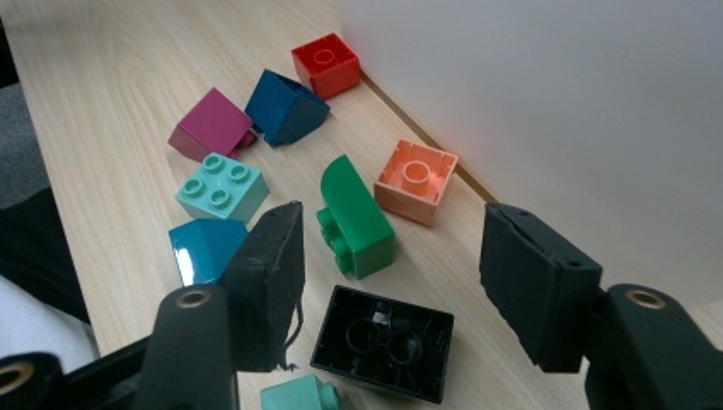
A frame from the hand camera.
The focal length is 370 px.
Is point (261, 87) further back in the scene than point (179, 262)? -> yes
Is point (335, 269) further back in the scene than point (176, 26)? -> no
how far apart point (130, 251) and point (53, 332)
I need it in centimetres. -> 7.0 centimetres
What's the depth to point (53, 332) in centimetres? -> 20.1 centimetres
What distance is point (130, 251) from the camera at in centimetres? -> 18.7 centimetres
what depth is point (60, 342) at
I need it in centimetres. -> 19.8 centimetres
